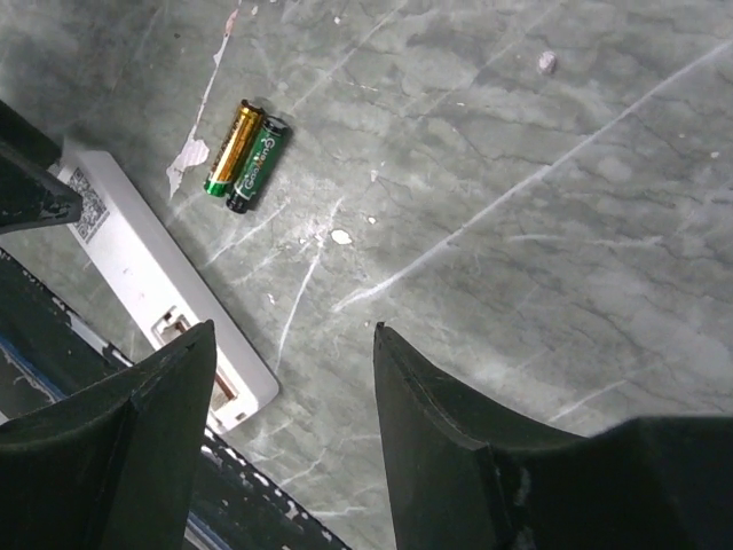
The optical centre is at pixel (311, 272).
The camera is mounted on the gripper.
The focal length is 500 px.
[request] From the gripper camera's point of view, where exactly is the green battery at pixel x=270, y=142? Please answer with x, y, z in millimetres using the axes x right, y down, z forward.
[reply] [-16, -52, 199]
[request] Please report the offset of the QR code label from the fingertips as a signed x, y, z triple in millimetres along the camera axes x right, y down, z forward.
[reply] [-97, -49, 86]
